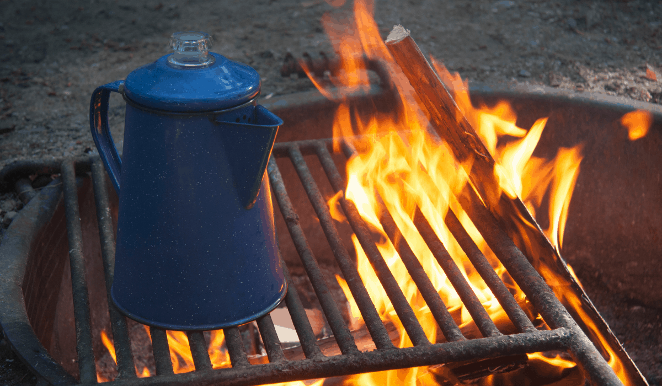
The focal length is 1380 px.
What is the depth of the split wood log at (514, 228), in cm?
124.9
